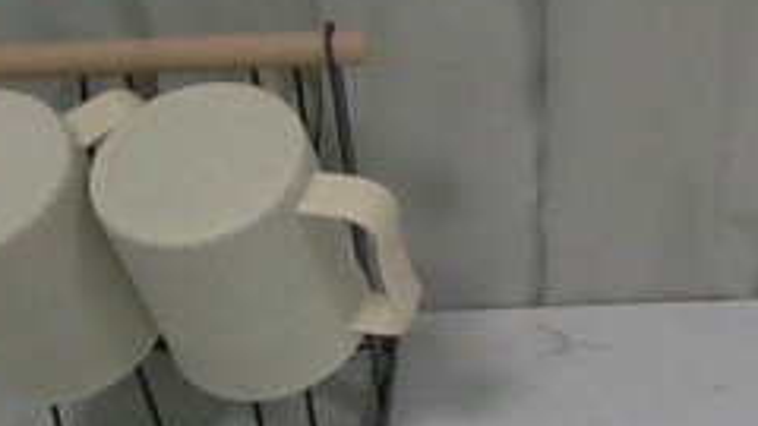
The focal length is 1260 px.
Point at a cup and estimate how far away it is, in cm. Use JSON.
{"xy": [222, 213], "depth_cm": 41.2}
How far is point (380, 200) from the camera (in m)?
0.428
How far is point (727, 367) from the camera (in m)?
0.596
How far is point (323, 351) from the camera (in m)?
0.477
